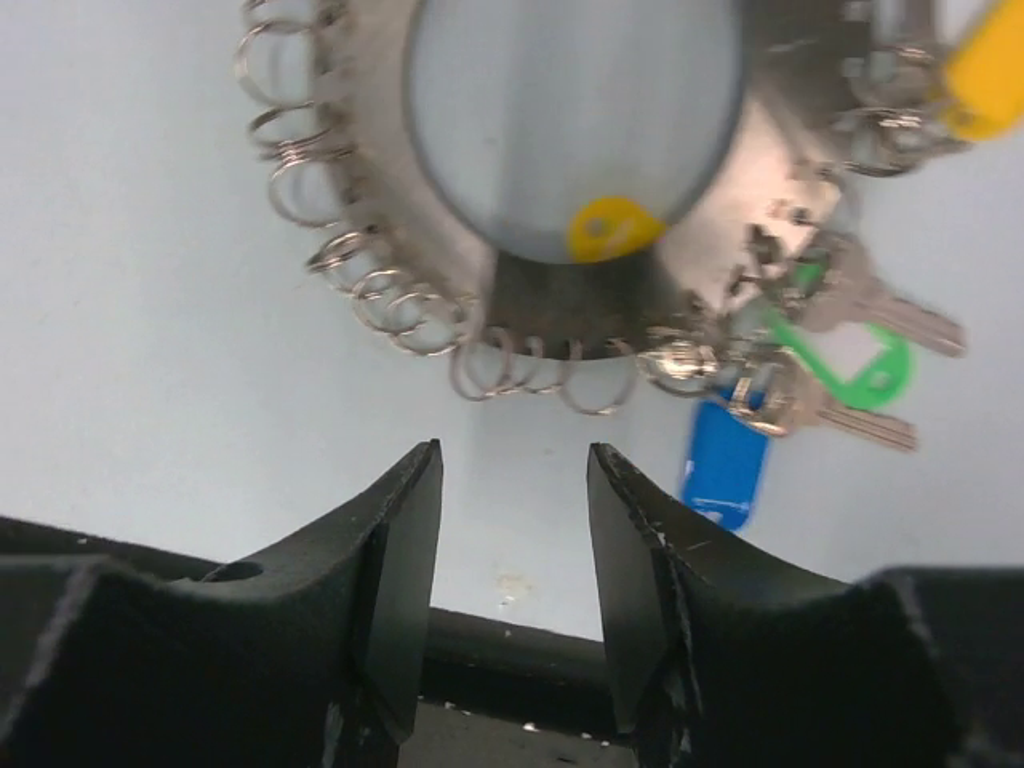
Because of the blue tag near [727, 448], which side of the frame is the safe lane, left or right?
left

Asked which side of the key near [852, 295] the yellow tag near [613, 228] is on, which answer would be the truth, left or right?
left

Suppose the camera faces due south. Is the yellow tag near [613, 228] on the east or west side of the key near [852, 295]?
east

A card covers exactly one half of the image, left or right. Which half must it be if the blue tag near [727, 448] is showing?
left

